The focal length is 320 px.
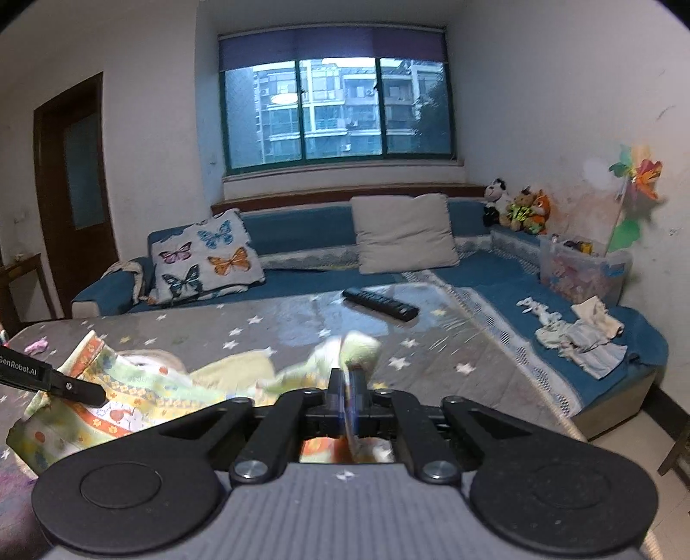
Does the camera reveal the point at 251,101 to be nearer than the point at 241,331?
No

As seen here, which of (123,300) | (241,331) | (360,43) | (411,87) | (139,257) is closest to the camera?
(241,331)

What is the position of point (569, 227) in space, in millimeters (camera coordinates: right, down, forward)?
(1207, -385, 1384)

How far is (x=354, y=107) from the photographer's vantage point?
2413 millimetres

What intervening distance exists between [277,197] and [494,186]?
148.1 cm

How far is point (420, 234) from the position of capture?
180.2 cm

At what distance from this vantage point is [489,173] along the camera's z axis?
2.11 metres

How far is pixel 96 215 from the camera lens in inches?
78.44

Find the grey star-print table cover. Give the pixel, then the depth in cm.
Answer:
(431, 340), 45.8 cm

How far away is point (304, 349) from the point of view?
1.530 ft

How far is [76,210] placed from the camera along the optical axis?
1963 mm

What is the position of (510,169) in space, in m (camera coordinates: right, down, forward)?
(1.120, -0.875, 1.836)

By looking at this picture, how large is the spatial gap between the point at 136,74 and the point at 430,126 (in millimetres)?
2475

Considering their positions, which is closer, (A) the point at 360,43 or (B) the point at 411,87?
(A) the point at 360,43

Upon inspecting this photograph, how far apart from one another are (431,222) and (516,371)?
1578mm

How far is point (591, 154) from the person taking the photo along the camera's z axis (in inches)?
42.82

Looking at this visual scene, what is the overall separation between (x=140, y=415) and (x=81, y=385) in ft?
0.18

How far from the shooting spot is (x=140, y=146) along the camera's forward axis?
1.69 meters
